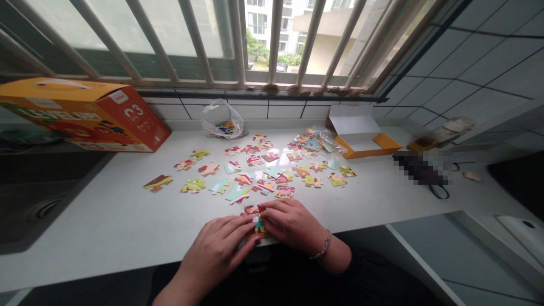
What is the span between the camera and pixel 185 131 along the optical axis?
0.547 m

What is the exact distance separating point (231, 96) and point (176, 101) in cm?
18.3

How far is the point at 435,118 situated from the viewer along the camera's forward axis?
610 millimetres

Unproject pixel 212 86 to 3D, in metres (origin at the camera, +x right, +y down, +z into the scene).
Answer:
(-0.204, -0.287, 0.439)

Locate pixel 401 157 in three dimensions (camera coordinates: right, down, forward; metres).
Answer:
(0.505, 0.023, 0.550)

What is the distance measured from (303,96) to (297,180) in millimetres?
410

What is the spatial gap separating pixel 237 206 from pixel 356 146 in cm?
54.5

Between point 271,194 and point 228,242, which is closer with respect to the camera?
point 228,242

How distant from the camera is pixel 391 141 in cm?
55.6

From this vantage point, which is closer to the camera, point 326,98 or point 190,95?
point 190,95

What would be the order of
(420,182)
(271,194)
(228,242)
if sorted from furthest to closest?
1. (420,182)
2. (271,194)
3. (228,242)

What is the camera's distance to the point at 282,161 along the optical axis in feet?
1.573

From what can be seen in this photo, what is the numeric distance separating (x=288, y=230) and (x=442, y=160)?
0.607 m

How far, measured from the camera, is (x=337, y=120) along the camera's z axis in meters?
0.567

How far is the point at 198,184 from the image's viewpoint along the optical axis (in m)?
0.381

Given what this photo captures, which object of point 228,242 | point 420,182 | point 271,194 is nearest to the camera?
point 228,242

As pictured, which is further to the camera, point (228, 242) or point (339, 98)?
point (339, 98)

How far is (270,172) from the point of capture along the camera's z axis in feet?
1.436

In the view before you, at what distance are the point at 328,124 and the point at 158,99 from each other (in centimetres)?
67.1

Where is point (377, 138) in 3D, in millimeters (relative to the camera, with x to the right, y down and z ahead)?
(456, -88, 610)

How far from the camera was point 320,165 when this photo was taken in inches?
18.93

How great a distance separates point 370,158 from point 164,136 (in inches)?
30.86

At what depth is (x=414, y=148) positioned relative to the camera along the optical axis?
1.855 ft
